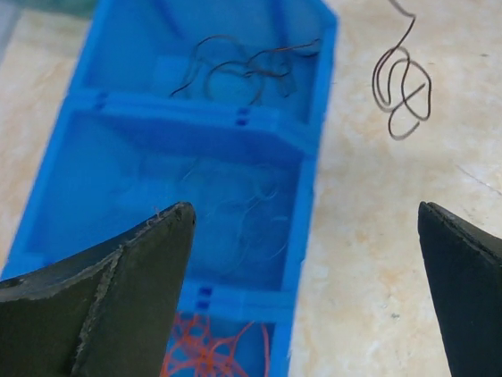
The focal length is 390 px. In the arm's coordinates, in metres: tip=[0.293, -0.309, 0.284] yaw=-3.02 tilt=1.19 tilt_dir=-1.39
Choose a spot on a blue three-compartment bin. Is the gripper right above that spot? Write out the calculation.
Blue three-compartment bin: pixel (191, 118)
Where the gripper would land: (339, 260)
Gap right in the image: about -0.121 m
Gap up in the image: about 0.114 m
Image right, in the arm's axes = (cos(yaw), sin(yaw)) = (cos(-3.02), sin(-3.02)) = (-0.993, -0.121)
Image up, in the arm's axes = (-sin(yaw), cos(yaw)) = (0.121, -0.993)
Move = gap right * image right + gap up * image up = -0.121 * (-0.993, -0.121) + 0.114 * (0.121, -0.993) = (0.134, -0.099) m
New position = tip + move = (0.293, -0.309) + (0.134, -0.099) = (0.427, -0.408) m
Distance to move = sqrt(0.134^2 + (-0.099)^2) = 0.167 m
Lined up (within 0.02 m)? 0.167 >= 0.02, so no
